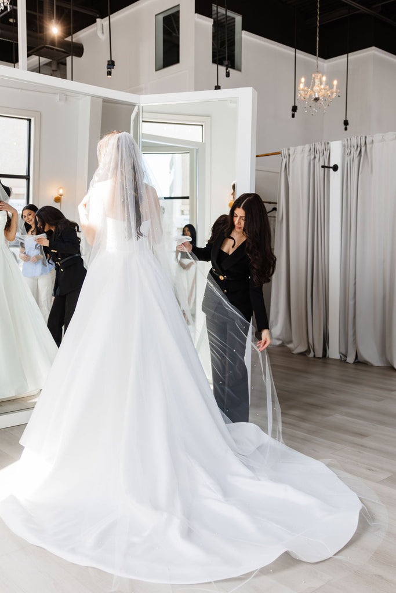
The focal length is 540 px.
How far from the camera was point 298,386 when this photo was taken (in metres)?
4.61

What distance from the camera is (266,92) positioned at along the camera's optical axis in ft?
27.6

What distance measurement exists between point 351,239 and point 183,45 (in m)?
3.87

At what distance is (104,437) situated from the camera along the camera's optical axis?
2.21 meters

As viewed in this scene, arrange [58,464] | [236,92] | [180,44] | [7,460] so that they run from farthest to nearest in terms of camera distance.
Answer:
[180,44]
[236,92]
[7,460]
[58,464]

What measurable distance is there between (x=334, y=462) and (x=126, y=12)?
7551mm

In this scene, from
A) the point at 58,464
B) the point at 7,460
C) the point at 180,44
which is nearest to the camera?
the point at 58,464

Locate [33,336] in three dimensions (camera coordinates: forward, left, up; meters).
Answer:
(3.48, 1.07, -0.26)

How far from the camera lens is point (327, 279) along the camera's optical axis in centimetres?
592

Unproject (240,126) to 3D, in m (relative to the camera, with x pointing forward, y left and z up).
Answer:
(3.57, -0.28, 1.13)

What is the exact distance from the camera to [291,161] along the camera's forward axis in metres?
6.23

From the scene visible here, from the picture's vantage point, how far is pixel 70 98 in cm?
356

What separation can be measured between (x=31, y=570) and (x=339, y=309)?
4.51 m

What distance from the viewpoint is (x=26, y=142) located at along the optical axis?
3.33 metres

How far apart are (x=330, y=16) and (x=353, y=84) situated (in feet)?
3.60

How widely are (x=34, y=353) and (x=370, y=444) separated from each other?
2.18m

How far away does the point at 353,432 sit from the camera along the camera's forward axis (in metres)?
3.46

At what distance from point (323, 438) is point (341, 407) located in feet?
2.49

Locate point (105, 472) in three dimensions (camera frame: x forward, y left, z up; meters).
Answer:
(2.15, 0.37, -0.71)

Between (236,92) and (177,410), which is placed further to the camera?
(236,92)

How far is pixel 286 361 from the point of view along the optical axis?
567 centimetres

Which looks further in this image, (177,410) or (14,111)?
(14,111)
